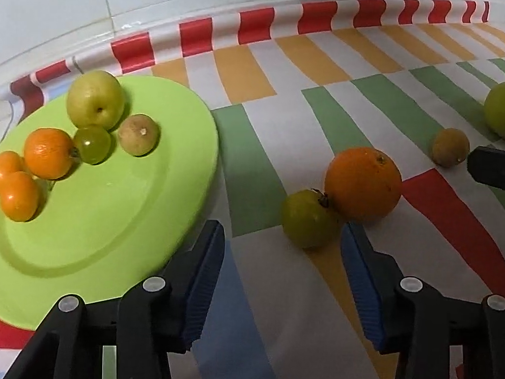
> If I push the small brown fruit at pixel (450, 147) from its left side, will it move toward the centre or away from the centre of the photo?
away from the centre
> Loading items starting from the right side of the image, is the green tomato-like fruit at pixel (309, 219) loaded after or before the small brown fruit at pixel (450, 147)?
after
